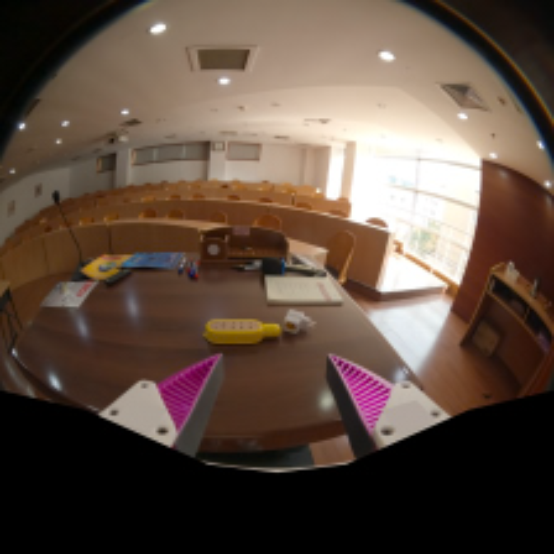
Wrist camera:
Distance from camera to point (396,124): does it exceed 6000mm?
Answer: No.
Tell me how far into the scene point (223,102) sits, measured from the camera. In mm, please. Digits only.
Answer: 2297
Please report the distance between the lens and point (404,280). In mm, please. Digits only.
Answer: 3137
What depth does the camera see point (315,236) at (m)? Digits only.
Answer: 2.956
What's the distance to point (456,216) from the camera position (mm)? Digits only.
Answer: 2991
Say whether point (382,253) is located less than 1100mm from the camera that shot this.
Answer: No.
